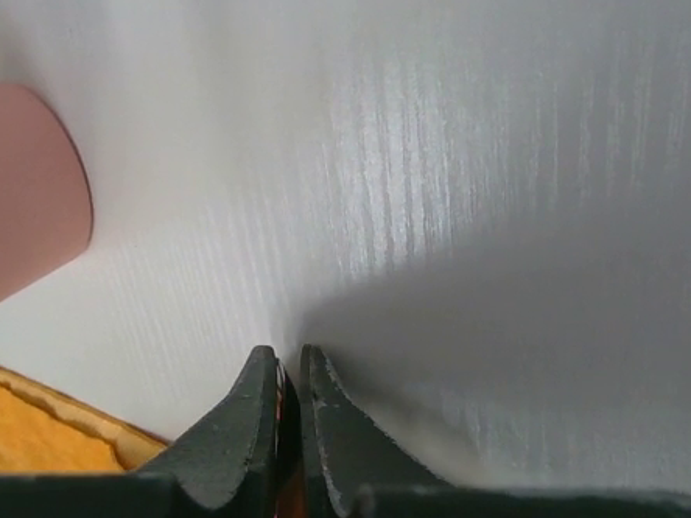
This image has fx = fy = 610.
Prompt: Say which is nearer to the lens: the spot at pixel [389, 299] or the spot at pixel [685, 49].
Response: The spot at pixel [685, 49].

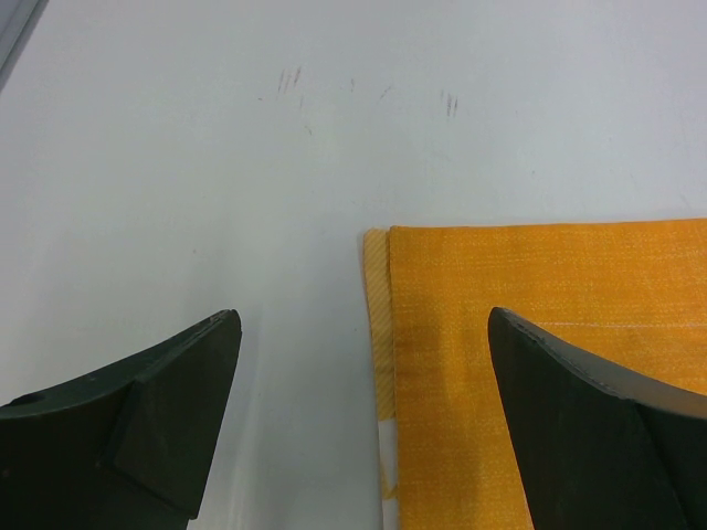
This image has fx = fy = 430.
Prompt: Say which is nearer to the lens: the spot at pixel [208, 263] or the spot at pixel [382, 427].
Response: The spot at pixel [382, 427].

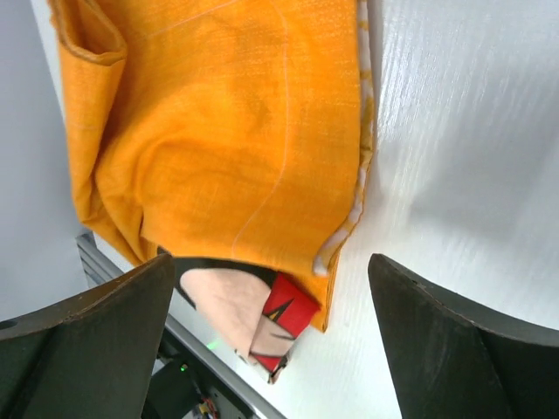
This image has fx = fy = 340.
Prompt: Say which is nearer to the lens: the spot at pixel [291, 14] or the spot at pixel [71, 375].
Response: The spot at pixel [71, 375].

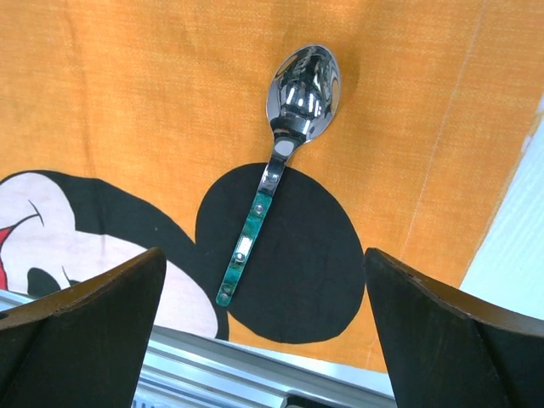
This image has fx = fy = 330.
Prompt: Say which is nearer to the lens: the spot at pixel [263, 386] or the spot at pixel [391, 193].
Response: The spot at pixel [391, 193].

